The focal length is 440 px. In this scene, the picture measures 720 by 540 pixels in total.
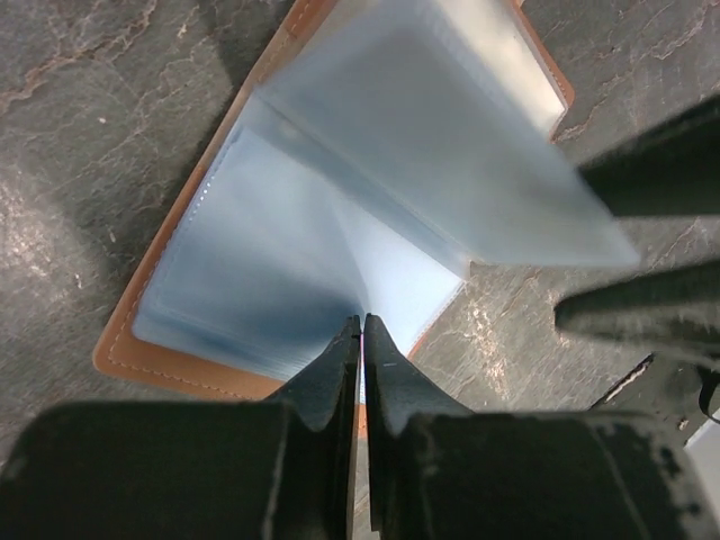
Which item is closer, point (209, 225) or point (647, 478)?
point (647, 478)

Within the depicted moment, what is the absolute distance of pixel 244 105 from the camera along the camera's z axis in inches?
4.70

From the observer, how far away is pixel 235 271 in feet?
0.423

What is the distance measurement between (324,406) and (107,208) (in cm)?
8.0

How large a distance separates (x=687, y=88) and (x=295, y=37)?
0.669ft

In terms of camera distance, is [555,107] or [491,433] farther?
[555,107]

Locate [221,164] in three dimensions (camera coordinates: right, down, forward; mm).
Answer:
(-40, -29, 120)

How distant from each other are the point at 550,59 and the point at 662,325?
122 millimetres

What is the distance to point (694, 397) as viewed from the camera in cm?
32.1

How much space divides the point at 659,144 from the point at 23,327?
0.154m

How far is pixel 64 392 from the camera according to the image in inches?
4.72

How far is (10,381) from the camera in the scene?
11.3 cm

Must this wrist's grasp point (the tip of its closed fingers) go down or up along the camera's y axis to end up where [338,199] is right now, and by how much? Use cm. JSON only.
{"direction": "up", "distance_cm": 4.2}

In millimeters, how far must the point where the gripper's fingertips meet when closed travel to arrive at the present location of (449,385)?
67

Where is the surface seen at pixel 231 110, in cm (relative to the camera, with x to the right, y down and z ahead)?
(-3.7, -4.4, 11.9)

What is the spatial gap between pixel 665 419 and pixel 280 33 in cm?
34.7

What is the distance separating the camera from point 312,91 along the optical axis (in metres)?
0.122

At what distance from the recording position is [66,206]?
0.353ft

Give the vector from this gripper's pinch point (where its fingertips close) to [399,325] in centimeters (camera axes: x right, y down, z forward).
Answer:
(1.4, 0.0, 1.4)

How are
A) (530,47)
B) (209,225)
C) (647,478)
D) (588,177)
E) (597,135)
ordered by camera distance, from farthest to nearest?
1. (597,135)
2. (530,47)
3. (209,225)
4. (588,177)
5. (647,478)

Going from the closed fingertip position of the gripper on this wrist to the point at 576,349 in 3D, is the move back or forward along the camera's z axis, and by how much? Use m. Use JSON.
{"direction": "forward", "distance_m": 0.086}

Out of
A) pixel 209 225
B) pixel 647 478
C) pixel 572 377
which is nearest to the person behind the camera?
pixel 647 478

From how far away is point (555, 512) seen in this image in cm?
2.9

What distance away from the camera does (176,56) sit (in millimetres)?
110

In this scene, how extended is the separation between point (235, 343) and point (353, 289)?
0.041 metres

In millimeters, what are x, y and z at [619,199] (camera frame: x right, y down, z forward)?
(59, -17, 102)

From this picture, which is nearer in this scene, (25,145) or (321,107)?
(25,145)
